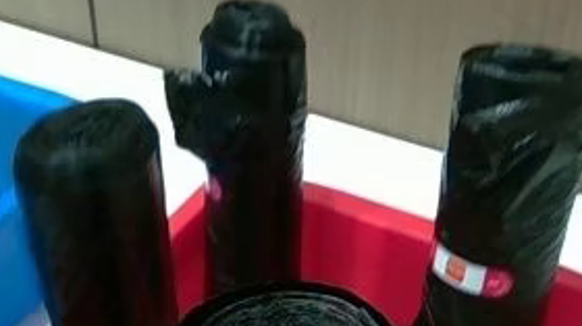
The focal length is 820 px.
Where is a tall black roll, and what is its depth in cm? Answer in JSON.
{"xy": [90, 160], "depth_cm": 22.0}
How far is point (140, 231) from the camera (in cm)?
23.2
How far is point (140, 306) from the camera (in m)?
0.243
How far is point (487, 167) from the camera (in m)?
0.258
